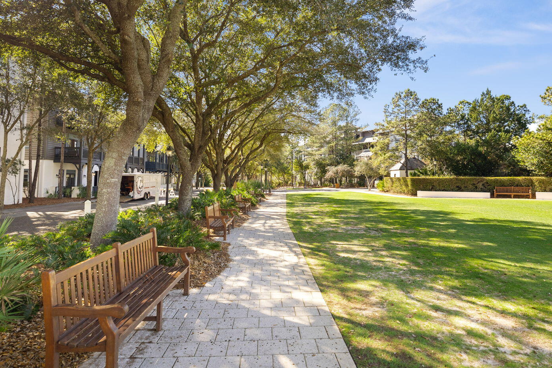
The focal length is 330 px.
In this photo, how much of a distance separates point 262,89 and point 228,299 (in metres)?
10.7

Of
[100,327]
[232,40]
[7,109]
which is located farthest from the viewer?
[7,109]

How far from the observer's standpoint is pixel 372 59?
10774mm

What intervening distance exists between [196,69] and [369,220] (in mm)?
9608

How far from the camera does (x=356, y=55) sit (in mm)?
11162

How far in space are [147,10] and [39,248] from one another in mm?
7373

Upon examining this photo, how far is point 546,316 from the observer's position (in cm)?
474

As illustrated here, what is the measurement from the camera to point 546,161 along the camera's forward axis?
2994cm

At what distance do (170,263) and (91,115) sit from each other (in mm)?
21299

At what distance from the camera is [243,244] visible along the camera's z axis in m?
9.98

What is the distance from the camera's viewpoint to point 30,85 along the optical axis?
17.0 meters

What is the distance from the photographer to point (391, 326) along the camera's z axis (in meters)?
4.43

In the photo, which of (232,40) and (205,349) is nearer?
(205,349)

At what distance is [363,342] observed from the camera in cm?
401

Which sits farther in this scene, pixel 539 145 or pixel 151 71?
pixel 539 145

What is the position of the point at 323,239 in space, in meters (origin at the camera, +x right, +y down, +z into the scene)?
(1.53, 1.73, 10.63)

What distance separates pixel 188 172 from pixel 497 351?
35.5 feet

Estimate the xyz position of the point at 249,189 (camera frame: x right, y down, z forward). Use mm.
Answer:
(-2345, 396, 29966)

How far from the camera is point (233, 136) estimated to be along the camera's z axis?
854 inches

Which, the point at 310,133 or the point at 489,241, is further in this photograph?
the point at 310,133

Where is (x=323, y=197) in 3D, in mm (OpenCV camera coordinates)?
(4735, 1175, 32520)

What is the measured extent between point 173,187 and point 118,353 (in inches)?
1594

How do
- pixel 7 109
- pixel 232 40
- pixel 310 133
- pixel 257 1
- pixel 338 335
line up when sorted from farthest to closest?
pixel 310 133 → pixel 7 109 → pixel 232 40 → pixel 257 1 → pixel 338 335
